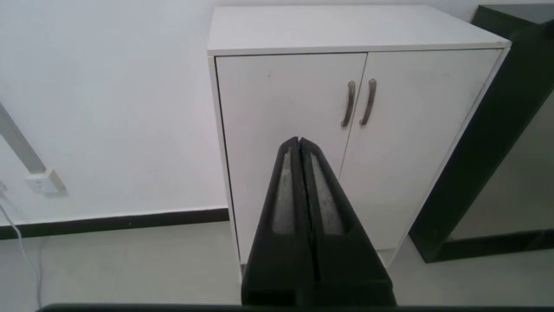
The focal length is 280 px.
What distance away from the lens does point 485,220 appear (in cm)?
90.6

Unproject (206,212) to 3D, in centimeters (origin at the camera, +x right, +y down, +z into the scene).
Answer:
(-27.6, 21.5, 112.5)

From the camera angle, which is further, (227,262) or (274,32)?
(227,262)

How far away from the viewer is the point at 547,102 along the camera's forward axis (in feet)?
1.98

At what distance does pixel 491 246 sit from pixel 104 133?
56.22 inches

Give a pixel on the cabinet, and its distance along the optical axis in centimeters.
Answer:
[355, 25], 54.8 centimeters

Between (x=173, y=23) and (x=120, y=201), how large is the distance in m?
0.69

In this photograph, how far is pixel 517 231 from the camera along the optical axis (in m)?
1.02

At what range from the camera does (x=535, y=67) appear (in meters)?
0.61

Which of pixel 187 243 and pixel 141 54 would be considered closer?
pixel 141 54

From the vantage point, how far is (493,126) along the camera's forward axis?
71.3 cm

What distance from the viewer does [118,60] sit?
0.72m

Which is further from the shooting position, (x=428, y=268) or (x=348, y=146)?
(x=428, y=268)

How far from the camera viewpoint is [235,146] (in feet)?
1.82

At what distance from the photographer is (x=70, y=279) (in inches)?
39.12

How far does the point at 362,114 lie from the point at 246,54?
0.26 meters

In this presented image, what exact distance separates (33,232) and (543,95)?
1.64m

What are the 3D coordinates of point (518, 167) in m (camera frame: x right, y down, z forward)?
(0.648, 0.024, 0.743)
